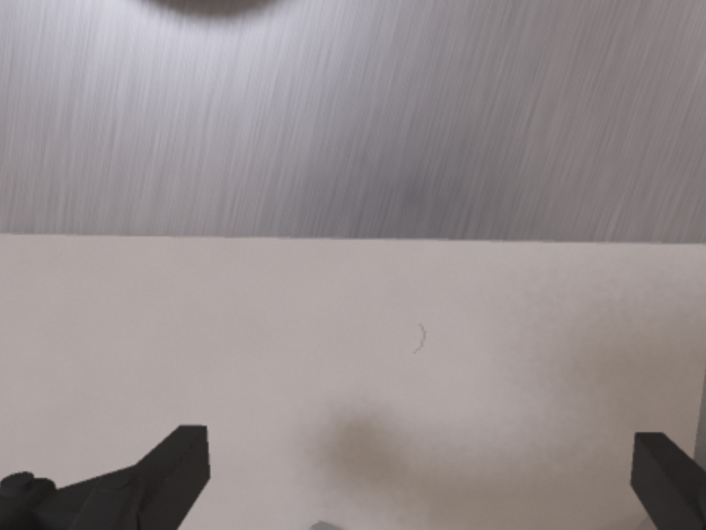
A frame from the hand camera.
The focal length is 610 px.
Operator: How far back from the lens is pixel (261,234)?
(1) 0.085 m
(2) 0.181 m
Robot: (2) 0.181 m
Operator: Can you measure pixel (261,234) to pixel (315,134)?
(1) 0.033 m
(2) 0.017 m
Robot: (1) 0.033 m
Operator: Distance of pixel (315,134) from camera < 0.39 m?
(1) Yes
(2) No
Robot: (1) Yes
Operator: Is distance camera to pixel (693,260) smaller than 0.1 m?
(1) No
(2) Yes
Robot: (1) No
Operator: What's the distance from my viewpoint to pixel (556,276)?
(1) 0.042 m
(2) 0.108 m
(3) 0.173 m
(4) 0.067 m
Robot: (3) 0.173 m
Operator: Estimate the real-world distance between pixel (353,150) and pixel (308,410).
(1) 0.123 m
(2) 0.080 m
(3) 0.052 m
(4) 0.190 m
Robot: (2) 0.080 m
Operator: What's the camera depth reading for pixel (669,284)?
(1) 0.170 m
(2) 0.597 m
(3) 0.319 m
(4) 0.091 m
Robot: (1) 0.170 m
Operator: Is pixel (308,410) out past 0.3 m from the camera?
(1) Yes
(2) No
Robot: (2) No
